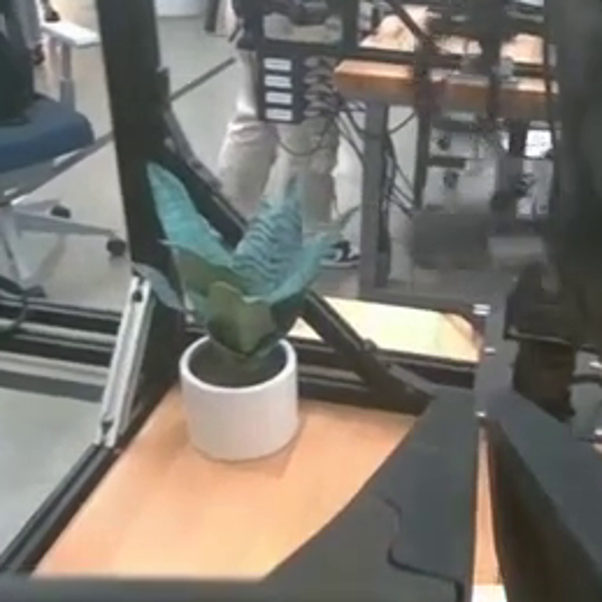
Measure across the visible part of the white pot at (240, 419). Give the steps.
Real size ≈ 9.3 cm
Opposite edges: (184, 399), (296, 399)
Size in the image = 296 − 184 = 112 px
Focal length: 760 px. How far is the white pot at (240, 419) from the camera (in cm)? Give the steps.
Distance from the camera = focal length × real size / size in the image = 760 × 9.3 / 112 = 63.1 cm
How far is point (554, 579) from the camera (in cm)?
7.9
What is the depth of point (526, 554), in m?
0.088
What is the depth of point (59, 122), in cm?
250.7
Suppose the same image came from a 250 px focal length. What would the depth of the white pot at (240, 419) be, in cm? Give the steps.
Distance from the camera = focal length × real size / size in the image = 250 × 9.3 / 112 = 20.8 cm
